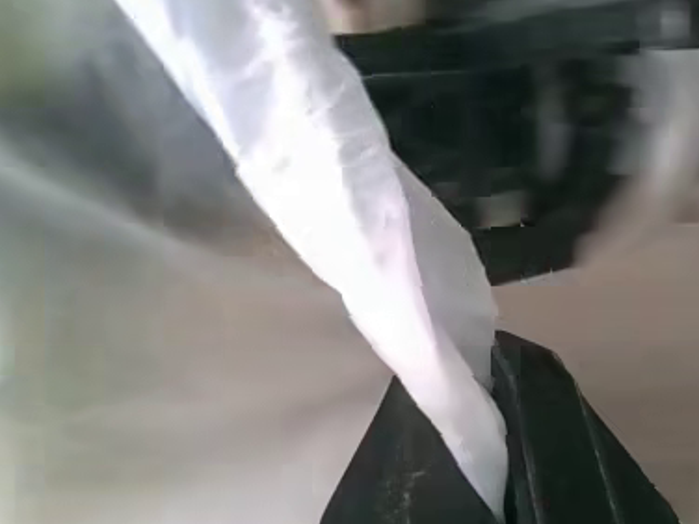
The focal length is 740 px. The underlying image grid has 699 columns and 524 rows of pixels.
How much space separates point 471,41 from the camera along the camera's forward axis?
114mm

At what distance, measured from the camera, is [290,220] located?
0.239 feet

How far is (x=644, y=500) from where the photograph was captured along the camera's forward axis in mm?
62

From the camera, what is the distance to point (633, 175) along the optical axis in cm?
13.5

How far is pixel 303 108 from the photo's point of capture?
0.232ft

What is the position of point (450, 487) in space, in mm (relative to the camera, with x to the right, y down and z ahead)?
(9, 20, 63)

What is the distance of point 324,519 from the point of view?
64 millimetres

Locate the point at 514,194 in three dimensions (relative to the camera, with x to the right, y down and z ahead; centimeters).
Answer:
(2.9, -1.2, 12.7)

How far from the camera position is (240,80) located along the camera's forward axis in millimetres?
72

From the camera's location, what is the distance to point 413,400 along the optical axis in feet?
0.233

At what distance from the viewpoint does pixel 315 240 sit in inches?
2.82

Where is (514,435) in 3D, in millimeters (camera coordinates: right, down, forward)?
(16, 17, 67)
